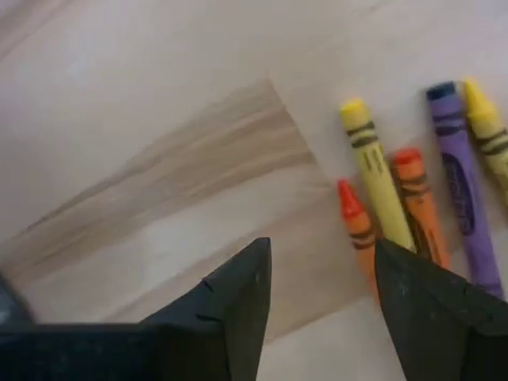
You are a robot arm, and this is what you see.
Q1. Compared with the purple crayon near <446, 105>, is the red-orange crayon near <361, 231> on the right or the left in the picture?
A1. left

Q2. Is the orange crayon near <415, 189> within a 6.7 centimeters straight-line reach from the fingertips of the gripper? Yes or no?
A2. yes

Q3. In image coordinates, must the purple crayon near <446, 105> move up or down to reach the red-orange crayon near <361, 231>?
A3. down

